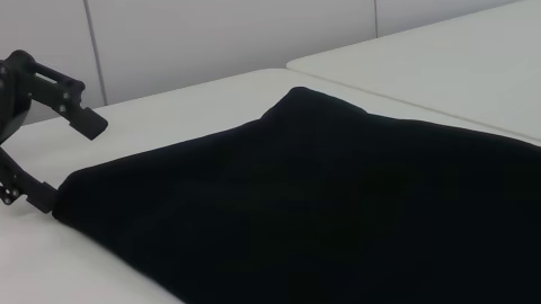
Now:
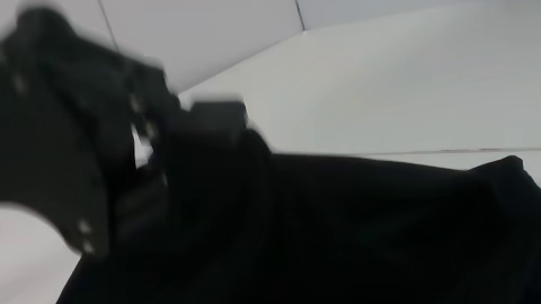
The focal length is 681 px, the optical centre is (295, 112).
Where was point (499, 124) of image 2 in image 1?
out of view
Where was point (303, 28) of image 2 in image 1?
out of view
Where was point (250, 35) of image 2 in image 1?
out of view
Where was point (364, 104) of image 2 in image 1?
out of view
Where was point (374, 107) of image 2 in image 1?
out of view
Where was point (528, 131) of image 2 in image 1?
out of view
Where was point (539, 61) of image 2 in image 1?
out of view
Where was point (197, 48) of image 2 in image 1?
out of view
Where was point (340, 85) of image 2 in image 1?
out of view
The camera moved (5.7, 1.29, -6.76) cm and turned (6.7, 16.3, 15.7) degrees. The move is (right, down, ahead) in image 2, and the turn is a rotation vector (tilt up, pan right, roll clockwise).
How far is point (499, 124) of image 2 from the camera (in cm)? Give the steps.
Match in image 1: out of view, so can't triangulate
Estimated depth ≈ 54.5 cm
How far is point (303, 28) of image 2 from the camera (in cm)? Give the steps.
Match in image 1: out of view, so can't triangulate
Estimated depth ≈ 130.4 cm
